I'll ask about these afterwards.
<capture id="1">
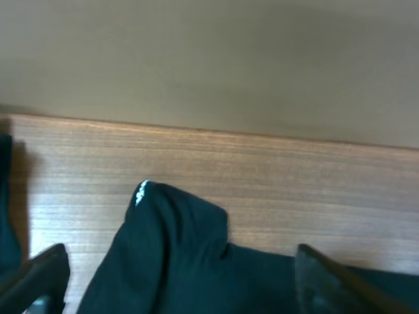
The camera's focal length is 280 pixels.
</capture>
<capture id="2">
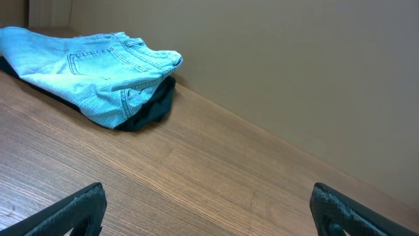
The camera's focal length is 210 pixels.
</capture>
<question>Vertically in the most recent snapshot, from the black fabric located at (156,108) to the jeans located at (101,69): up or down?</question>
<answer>up</answer>
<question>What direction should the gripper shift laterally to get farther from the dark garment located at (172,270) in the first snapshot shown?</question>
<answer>right</answer>
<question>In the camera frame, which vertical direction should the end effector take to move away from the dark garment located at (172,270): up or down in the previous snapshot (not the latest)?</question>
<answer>up</answer>
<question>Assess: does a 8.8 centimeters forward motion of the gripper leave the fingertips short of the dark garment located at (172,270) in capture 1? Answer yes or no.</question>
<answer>yes</answer>
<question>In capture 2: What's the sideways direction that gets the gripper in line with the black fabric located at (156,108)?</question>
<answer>left</answer>
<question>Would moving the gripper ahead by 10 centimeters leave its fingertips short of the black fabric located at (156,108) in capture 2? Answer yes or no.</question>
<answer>yes</answer>
